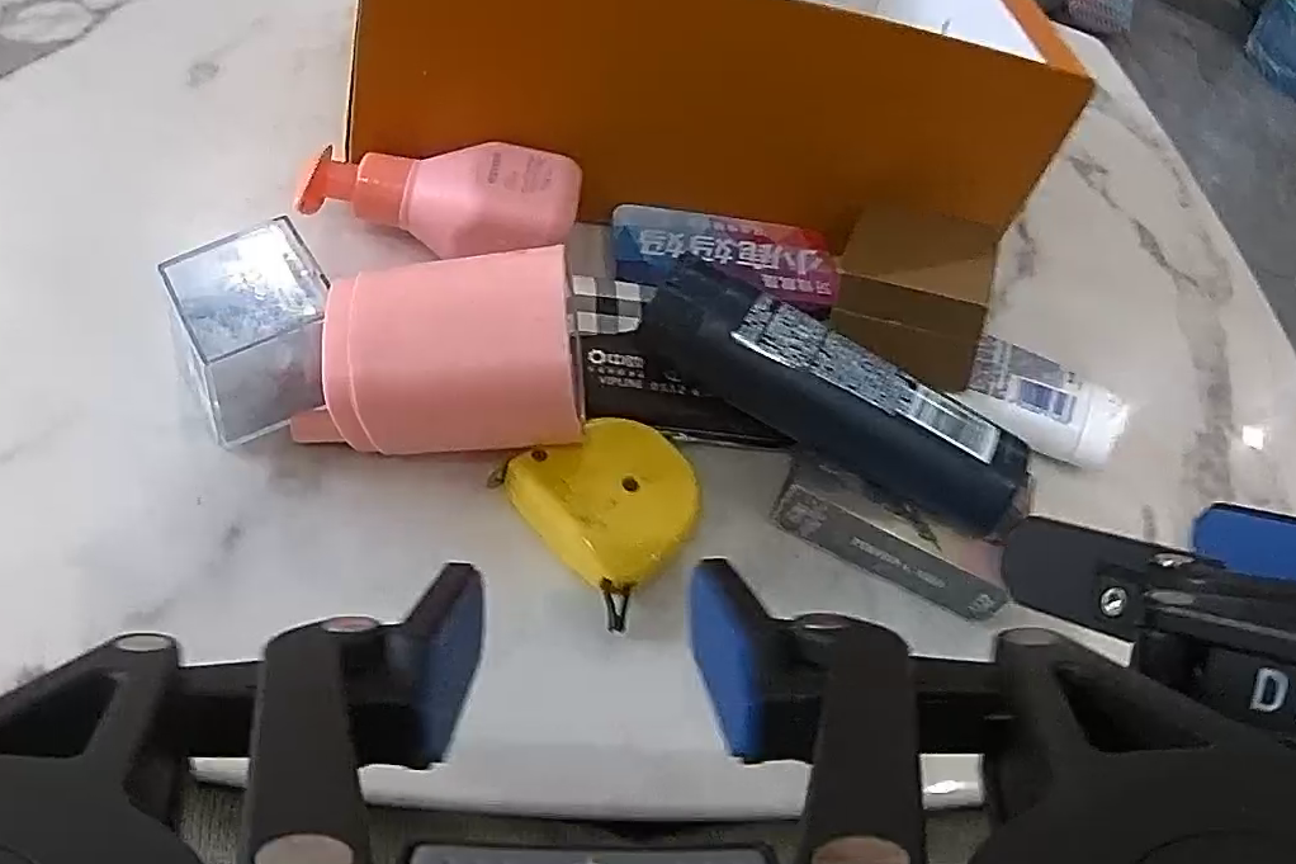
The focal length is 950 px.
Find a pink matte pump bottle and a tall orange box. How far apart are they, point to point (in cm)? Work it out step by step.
Pink matte pump bottle: pixel (493, 196), depth ≈ 32.6 cm
Tall orange box: pixel (712, 12), depth ≈ 31.2 cm
Gap across the image ≈ 9.9 cm
Depth gap = 32.6 − 31.2 = 1.4 cm
Straight-line distance = √(gap across the image² + depth gap²) = √(9.9² + 1.4²) = 10.0 cm
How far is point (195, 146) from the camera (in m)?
0.371
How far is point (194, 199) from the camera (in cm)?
35.1
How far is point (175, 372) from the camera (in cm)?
29.9
